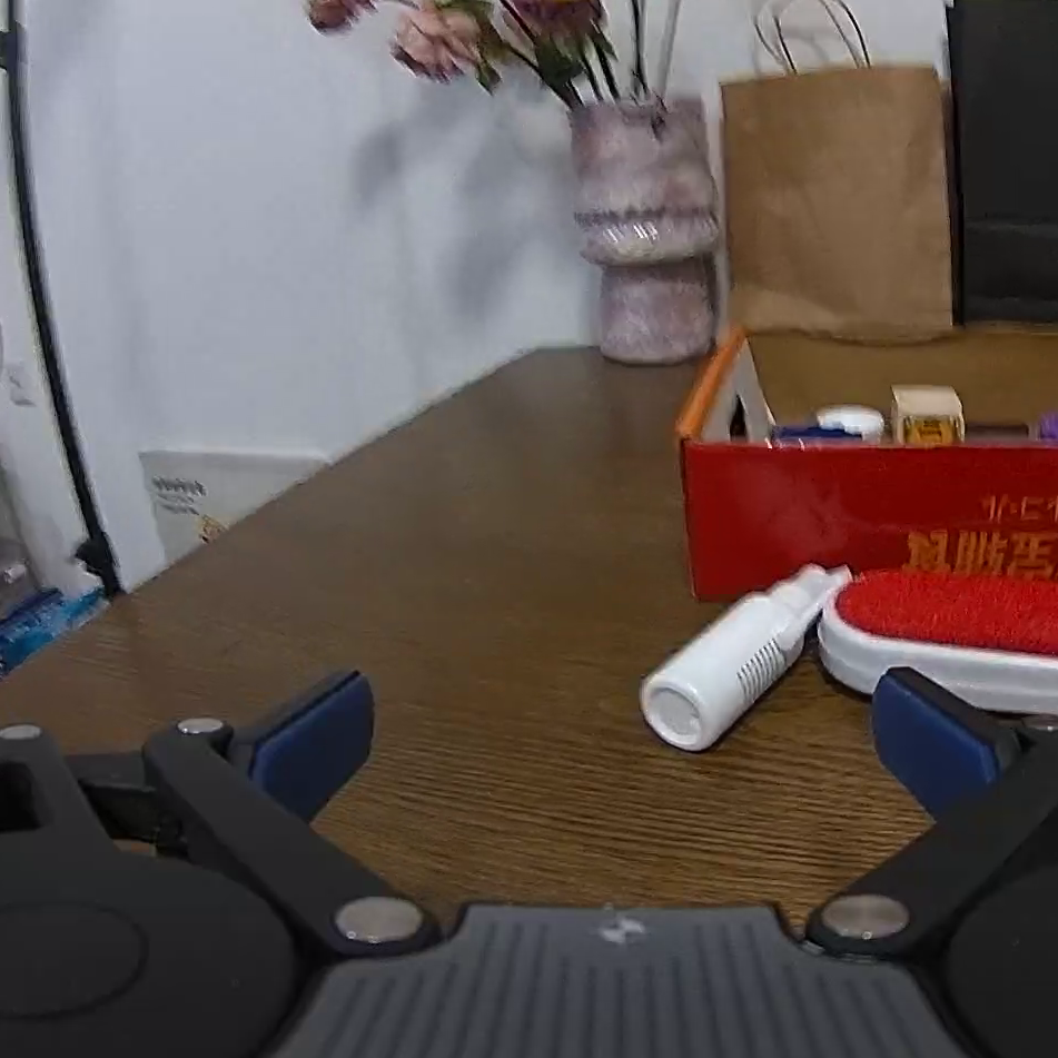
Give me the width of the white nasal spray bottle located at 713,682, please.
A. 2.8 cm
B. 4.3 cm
A.
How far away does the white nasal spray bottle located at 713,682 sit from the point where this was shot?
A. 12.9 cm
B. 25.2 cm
B.
